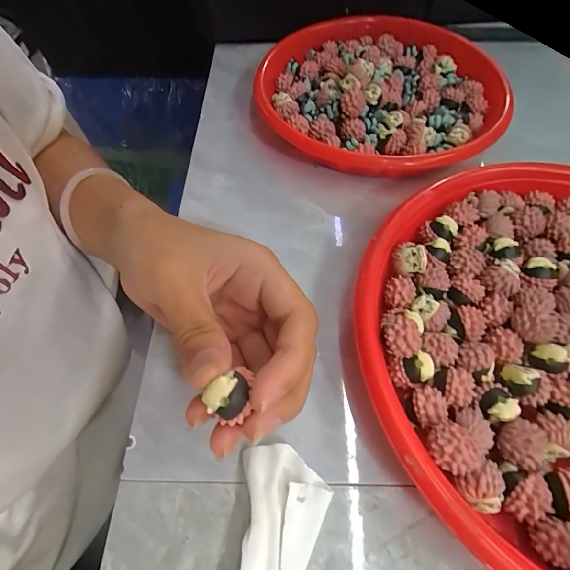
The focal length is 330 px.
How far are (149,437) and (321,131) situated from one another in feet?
0.765

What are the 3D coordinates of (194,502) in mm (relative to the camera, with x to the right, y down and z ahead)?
(-42, 100, 153)

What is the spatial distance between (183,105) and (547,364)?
986 millimetres

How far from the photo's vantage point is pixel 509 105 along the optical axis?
0.234 metres

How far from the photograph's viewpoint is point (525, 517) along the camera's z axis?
13.8 centimetres

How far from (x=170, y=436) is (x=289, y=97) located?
26.0 centimetres

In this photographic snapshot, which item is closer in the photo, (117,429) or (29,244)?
(29,244)

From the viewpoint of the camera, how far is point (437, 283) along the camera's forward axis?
0.184 m

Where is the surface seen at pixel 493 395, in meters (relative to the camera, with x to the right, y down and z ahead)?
(0.099, 0.052, 0.158)

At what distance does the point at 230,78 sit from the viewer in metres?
0.324

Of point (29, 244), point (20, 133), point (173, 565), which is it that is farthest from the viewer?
point (20, 133)

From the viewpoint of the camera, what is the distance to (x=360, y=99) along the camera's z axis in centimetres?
24.3

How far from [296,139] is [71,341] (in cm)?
21.7

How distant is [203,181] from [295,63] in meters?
0.145

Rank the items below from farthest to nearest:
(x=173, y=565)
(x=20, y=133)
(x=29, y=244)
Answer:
(x=20, y=133) > (x=29, y=244) > (x=173, y=565)

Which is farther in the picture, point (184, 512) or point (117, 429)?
point (117, 429)

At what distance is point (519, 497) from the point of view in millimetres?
138

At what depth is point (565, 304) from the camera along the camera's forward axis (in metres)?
0.181

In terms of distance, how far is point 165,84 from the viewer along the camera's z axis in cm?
89.4

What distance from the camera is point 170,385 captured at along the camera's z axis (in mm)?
181

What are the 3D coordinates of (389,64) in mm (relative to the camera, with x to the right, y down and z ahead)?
(93, -197, 299)

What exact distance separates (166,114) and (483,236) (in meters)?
0.965

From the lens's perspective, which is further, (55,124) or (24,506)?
(55,124)
